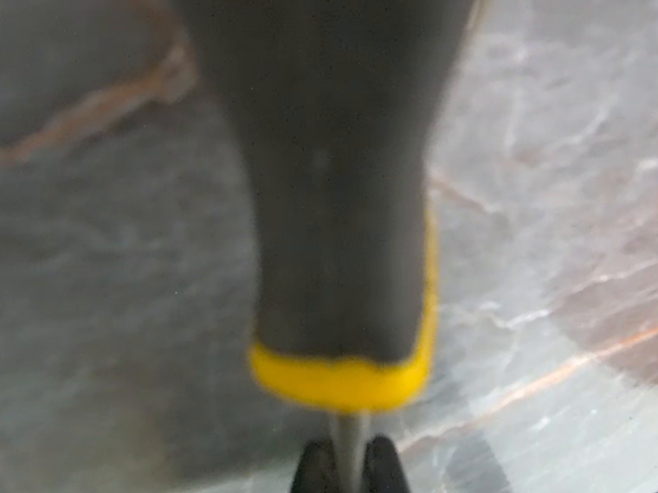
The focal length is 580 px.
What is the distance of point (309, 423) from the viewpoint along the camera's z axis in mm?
93

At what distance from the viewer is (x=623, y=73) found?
6.2 cm

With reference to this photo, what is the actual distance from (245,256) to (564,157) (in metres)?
0.040

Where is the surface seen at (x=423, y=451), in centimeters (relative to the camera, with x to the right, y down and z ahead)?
(1.9, 3.7, 12.4)

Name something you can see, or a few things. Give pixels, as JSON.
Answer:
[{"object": "gripped file", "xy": [321, 72]}]

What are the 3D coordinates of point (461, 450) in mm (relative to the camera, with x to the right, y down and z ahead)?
(29, 39, 133)

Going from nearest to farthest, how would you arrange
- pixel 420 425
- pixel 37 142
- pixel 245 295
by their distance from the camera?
pixel 37 142, pixel 245 295, pixel 420 425

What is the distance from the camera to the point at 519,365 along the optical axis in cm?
11.2

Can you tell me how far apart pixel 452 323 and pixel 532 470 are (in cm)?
10.3

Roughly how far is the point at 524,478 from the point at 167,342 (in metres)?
0.141

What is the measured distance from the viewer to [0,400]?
62mm

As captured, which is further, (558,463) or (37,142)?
(558,463)

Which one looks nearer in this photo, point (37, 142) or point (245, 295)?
point (37, 142)

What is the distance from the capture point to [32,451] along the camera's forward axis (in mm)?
70

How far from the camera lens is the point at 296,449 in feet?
0.323

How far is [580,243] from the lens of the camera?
0.088 metres

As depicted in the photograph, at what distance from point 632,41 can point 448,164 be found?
0.077 ft

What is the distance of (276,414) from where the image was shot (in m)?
0.087
